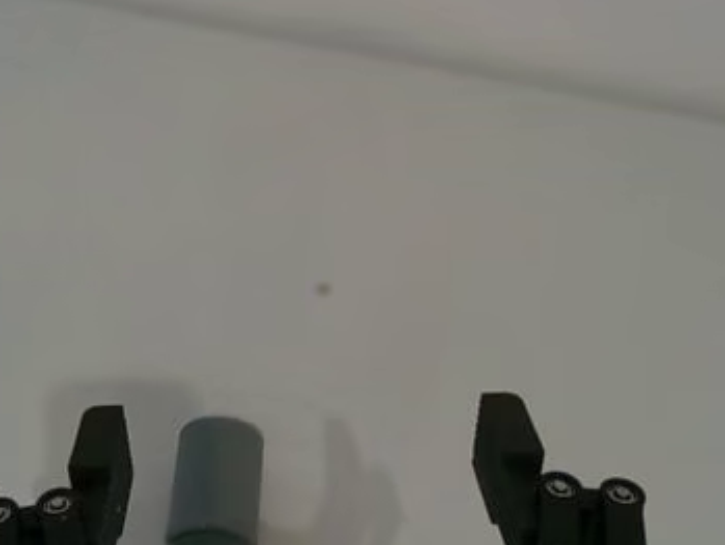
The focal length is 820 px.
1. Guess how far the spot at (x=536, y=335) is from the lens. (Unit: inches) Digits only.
13.3
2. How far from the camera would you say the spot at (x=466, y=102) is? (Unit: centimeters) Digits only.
43.3
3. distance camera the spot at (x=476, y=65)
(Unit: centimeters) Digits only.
45.7
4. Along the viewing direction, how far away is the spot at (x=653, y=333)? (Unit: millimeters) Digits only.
344
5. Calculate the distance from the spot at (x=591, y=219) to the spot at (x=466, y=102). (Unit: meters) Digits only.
0.094
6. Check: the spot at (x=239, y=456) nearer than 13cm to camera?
no
